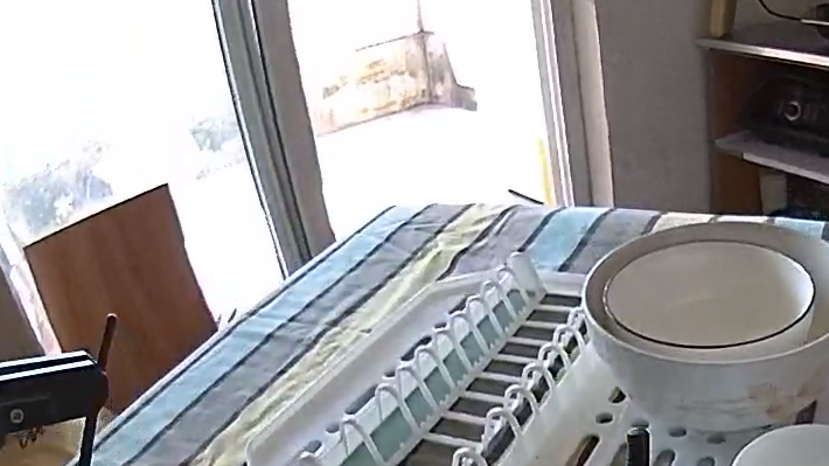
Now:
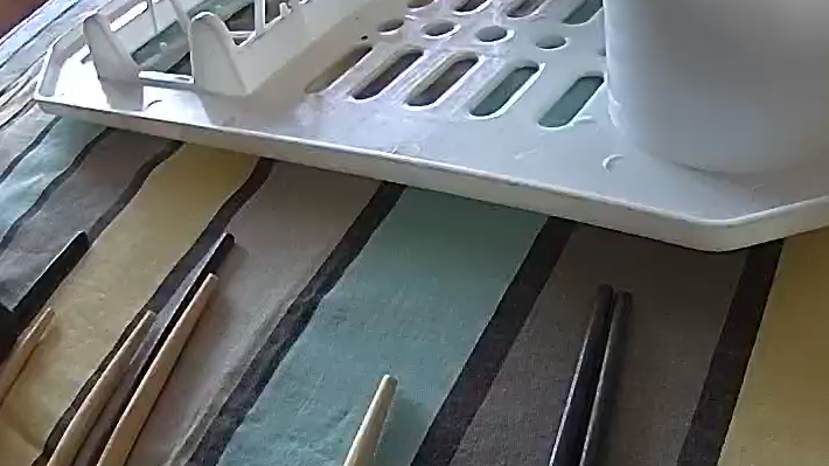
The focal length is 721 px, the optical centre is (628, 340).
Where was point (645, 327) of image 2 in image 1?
out of view
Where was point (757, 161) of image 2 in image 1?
out of view
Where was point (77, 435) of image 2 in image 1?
out of view
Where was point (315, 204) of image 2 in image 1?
out of view
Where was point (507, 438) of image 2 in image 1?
out of view
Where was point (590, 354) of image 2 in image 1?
out of view
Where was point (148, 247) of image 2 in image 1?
out of view
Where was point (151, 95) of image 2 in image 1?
out of view
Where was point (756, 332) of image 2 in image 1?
out of view
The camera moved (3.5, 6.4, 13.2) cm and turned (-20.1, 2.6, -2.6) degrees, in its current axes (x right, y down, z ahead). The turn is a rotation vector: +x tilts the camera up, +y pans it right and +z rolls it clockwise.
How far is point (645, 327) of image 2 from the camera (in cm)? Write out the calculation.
Same point in image 1: out of view, so can't triangulate
Depth by eye ~ 16.5 cm
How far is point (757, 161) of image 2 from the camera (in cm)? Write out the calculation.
Same point in image 1: out of view, so can't triangulate
Depth by eye ~ 17.3 cm
